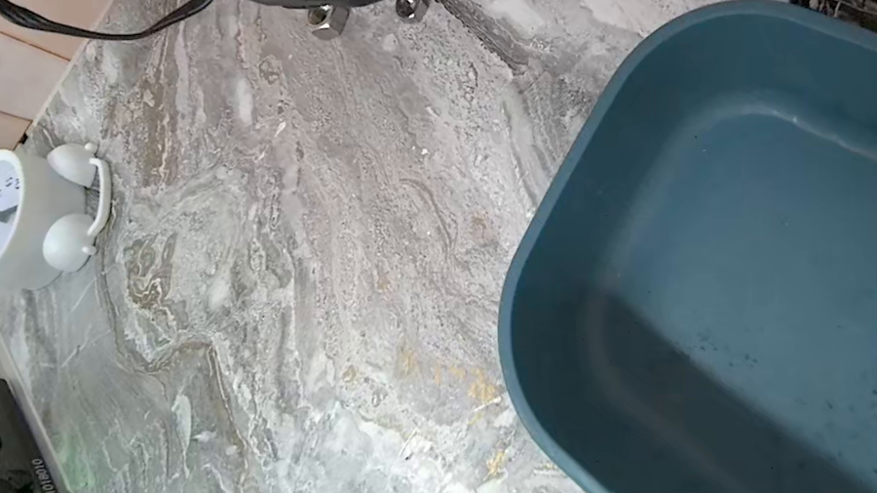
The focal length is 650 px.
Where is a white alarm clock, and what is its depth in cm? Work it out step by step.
Location: (24, 234)
Edges: (23, 149), (35, 287)
Apparent size = sqrt((35 - 23)**2 + (287 - 149)**2) = 139 px
Physical size ~ 8.9 cm
Distance from the camera = focal length * physical size / apparent size = 650 * 8.9 / 139 = 41.6 cm
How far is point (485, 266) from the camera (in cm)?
32.2
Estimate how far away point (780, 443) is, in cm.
24.8
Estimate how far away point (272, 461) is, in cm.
34.7
